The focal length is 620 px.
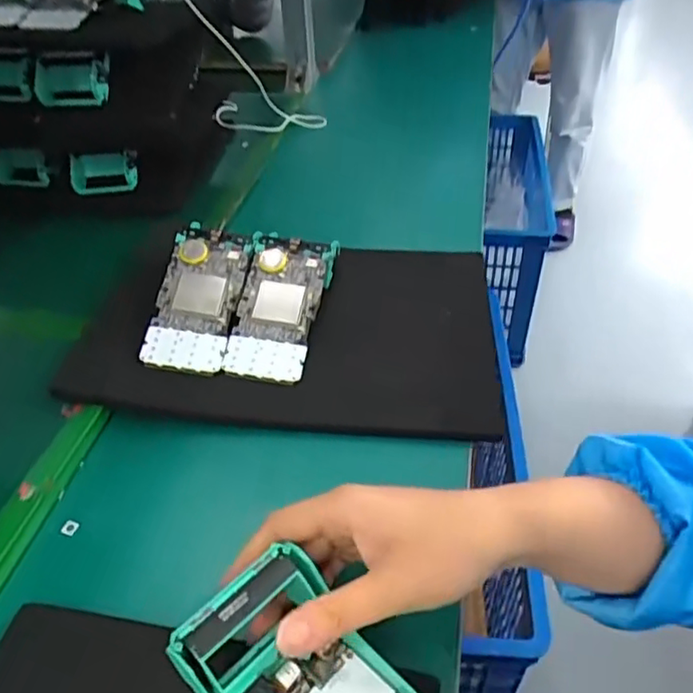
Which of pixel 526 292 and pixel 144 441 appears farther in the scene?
pixel 526 292

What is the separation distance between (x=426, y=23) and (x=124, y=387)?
3.763 feet

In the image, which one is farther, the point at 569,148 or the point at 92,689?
the point at 569,148

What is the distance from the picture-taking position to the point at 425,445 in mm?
467

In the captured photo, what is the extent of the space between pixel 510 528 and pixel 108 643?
0.233 meters

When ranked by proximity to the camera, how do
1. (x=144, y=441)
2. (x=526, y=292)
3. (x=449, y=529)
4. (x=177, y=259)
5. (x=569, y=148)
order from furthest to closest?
(x=569, y=148), (x=526, y=292), (x=177, y=259), (x=144, y=441), (x=449, y=529)

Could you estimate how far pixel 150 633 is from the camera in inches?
13.85

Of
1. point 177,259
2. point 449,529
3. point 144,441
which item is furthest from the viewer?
point 177,259

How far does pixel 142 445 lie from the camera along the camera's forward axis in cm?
46.7

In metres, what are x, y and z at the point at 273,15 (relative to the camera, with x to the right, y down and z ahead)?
(-0.128, -0.579, 1.086)

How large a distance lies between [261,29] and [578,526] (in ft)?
3.522

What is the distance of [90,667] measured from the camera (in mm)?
338

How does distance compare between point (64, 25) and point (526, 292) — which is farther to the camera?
point (526, 292)

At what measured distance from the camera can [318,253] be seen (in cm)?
55.7

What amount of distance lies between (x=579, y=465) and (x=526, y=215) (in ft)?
4.700

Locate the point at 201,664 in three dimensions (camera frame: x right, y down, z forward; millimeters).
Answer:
(-65, 143, 277)

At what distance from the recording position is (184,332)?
20.06 inches

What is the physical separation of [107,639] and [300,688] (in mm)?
117

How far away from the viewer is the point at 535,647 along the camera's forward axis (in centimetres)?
67.1

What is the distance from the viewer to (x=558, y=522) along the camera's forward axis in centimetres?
31.5

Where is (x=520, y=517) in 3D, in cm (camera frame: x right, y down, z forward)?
(8.9, 8.7, 31.5)

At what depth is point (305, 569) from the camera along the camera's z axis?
31.9 centimetres

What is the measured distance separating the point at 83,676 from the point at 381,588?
6.93 inches
